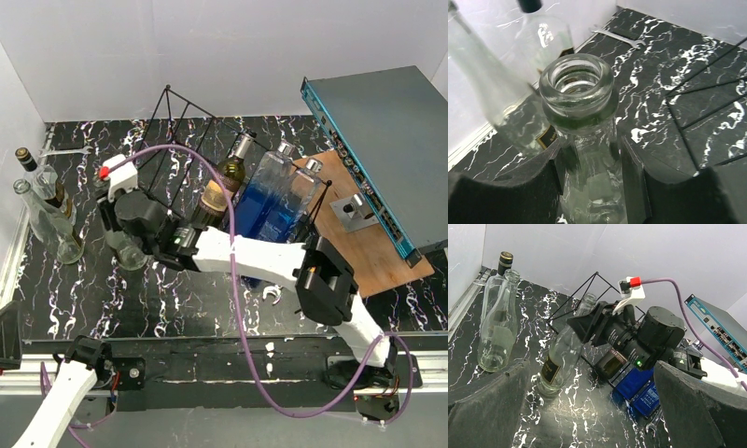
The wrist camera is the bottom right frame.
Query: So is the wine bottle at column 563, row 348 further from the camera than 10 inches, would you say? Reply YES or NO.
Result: YES
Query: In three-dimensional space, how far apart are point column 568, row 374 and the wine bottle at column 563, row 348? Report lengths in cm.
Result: 9.0 centimetres
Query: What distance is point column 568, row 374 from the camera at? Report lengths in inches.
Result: 21.5 inches
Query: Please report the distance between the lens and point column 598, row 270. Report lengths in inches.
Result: 36.8 inches
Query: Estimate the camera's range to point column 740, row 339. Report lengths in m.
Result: 0.682 metres
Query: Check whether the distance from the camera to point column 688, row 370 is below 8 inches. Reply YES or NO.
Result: NO
